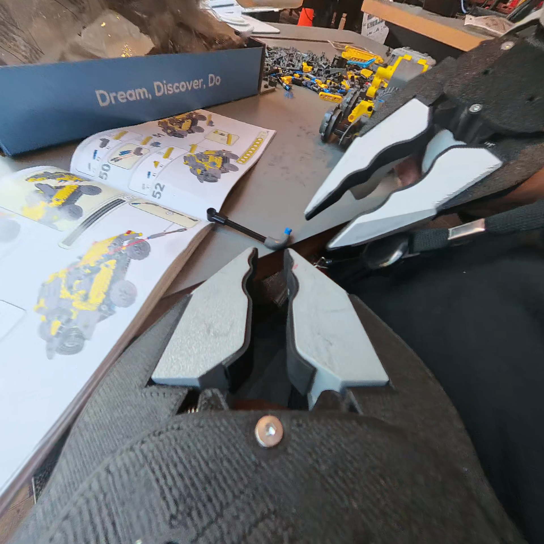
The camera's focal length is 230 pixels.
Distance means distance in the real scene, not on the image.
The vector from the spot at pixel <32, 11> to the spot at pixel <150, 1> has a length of 12.2 centimetres.
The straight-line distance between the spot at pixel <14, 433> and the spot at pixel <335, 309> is 13.7 centimetres.
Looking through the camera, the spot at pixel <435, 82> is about 14.8 centimetres away.
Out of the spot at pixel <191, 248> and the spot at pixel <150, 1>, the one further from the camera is the spot at pixel <150, 1>.
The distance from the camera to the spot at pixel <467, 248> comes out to 15.3 centimetres.
